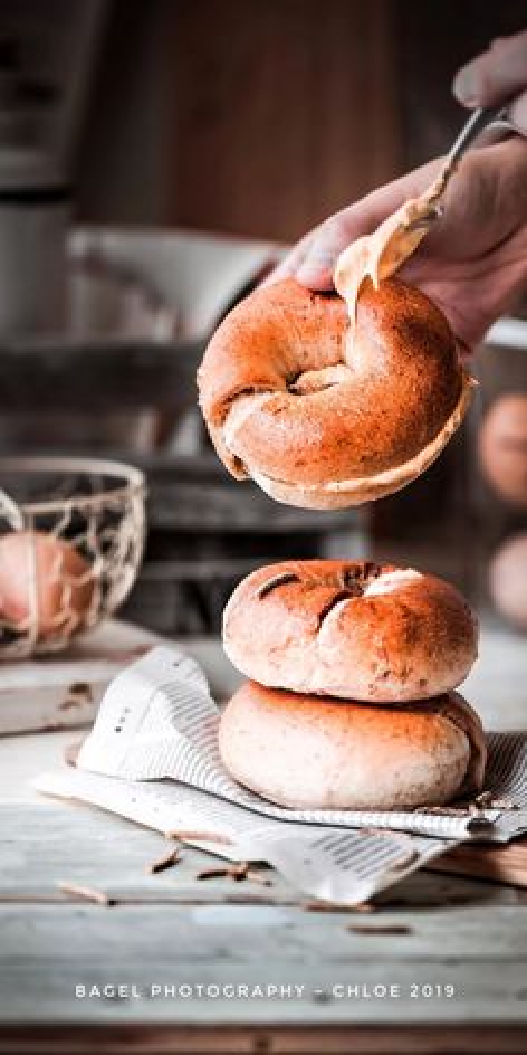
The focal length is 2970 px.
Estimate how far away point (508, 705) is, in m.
1.39
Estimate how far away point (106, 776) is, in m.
1.22
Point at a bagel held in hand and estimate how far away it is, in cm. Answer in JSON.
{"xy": [338, 376], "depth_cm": 115.4}
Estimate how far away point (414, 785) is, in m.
1.14
